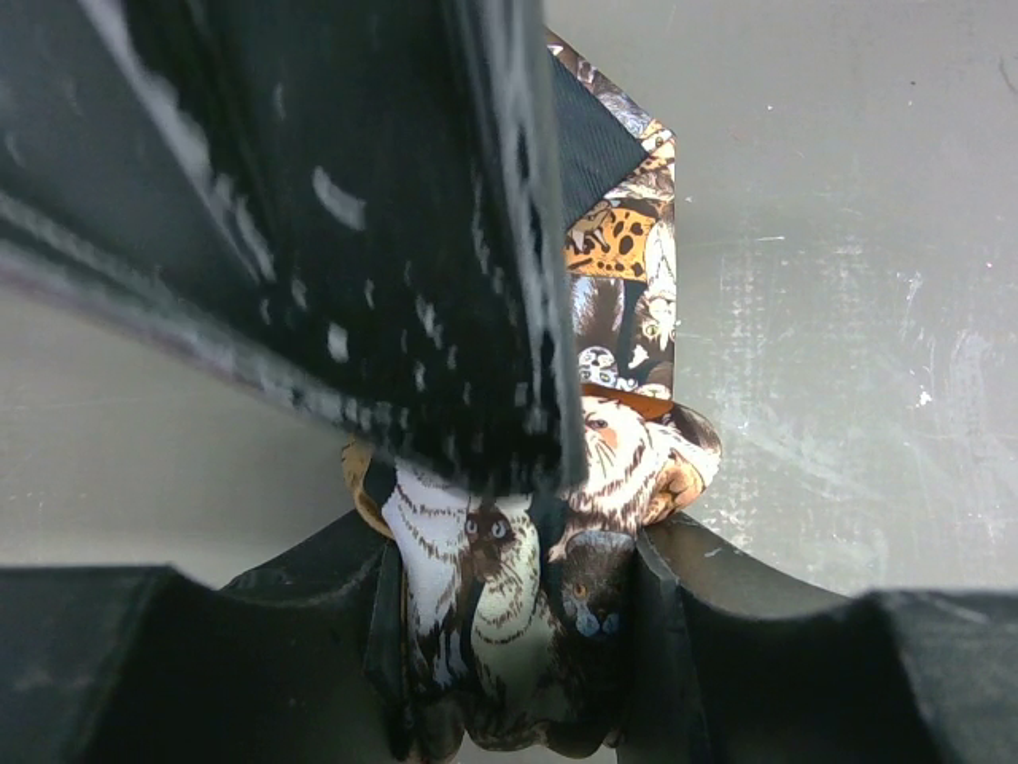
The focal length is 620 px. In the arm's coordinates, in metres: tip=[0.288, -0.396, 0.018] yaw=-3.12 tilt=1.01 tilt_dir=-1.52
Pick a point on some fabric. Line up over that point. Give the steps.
Fabric: pixel (517, 580)
Spot straight below the gripper: (522, 463)
Offset right in the image ≈ 0.004 m
Offset up in the image ≈ -0.016 m
Image right, in the arm's axes = (cos(yaw), sin(yaw)) = (cos(-3.12), sin(-3.12)) = (-1.000, -0.022)
Image up, in the arm's axes = (-sin(yaw), cos(yaw)) = (0.022, -1.000)
Move = offset right × image right + offset up × image up = 0.004 × (-1.000, -0.022) + (-0.016) × (0.022, -1.000) = (-0.004, 0.016) m
Target = tip + move = (0.288, -0.396) + (-0.004, 0.016) = (0.284, -0.380) m
Length of the move = √((-0.004)² + 0.016²) = 0.016 m
Lined up before the move (within 0.02 m)? 0.016 < 0.02, so yes
